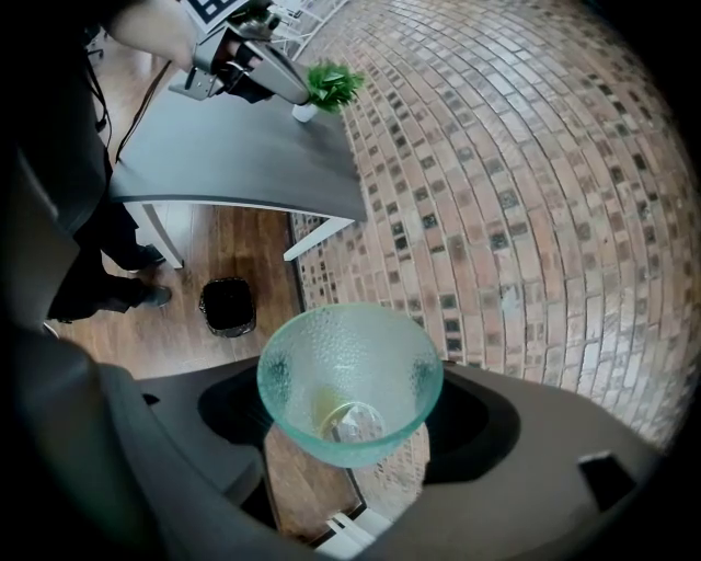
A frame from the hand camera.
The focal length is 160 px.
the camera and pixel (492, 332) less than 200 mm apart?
nope
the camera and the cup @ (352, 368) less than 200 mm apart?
yep
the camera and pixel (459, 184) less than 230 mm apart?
nope
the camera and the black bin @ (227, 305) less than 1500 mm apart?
yep
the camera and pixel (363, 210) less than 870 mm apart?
yep
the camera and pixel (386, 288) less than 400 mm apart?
nope
